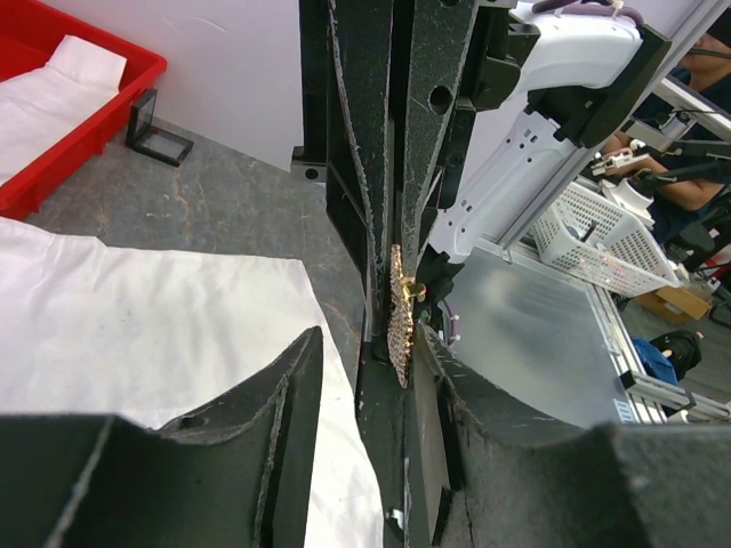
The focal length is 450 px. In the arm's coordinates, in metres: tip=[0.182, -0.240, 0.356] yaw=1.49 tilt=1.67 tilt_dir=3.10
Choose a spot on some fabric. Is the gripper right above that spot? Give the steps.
Fabric: at (135, 333)
Spot straight below the gripper: (366, 331)
Error right in the image ≈ -0.136 m
Error up in the image ≈ 0.208 m
Image right, in the arm's axes = (cos(yaw), sin(yaw)) = (cos(1.49), sin(1.49)) = (0.081, 0.997)
Image up, in the arm's axes = (-sin(yaw), cos(yaw)) = (-0.997, 0.081)
Move = error right * image right + error up * image up = -0.136 * (0.081, 0.997) + 0.208 * (-0.997, 0.081) = (-0.218, -0.119) m
Target = tip + move = (0.182, -0.240) + (-0.218, -0.119) = (-0.036, -0.359) m
Length of the move = sqrt((-0.218)^2 + (-0.119)^2) = 0.248 m
Lined up (within 0.02 m)? 0.248 >= 0.02, so no
